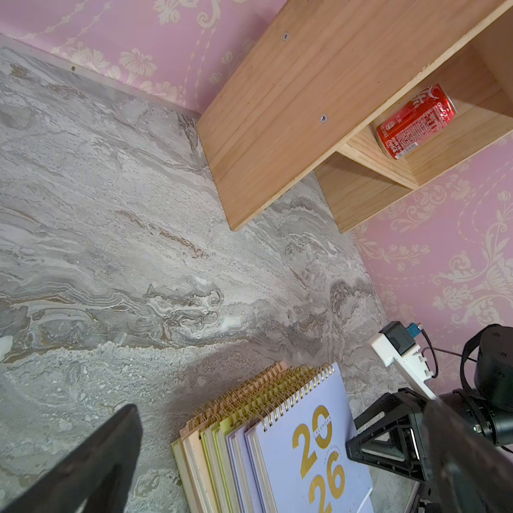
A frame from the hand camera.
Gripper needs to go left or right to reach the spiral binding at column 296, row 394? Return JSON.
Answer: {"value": "right"}
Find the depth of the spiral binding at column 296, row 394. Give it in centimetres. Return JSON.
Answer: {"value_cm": 29.1}
